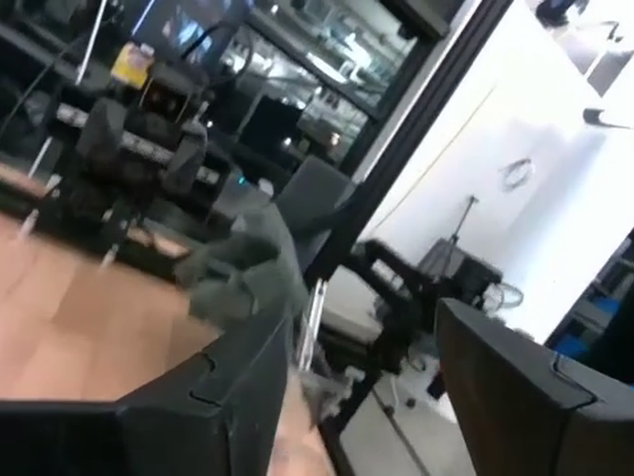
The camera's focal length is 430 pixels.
(1) Is the spot at [400, 169] in excess of 0.38 metres from the lens?
Solution: Yes
(2) Please give distance of the spot at [400, 169] from the spot at [490, 292]. Use m. Roughly is fine.
Solution: 0.31
(3) Which is nearest the camera out of the spot at [0, 32] and the spot at [564, 275]?
Solution: spot at [0, 32]
(4) Could you work out the distance between the spot at [564, 275] and the spot at [552, 376], in m? Roughly is fine.
Solution: 4.09
(5) Distance of the spot at [610, 118] from the lens, in m? Roughly is fine.
Solution: 3.35
(6) For this photo, is the spot at [552, 376] or the spot at [303, 40] closer to the camera?
Solution: spot at [552, 376]
(7) At what distance from the camera does the spot at [490, 292] appear, in m? Roughly is fine.
Solution: 0.82
(8) Between the spot at [610, 118] and the spot at [0, 32], how far is it, in m? Roughly is fine.
Solution: 3.88
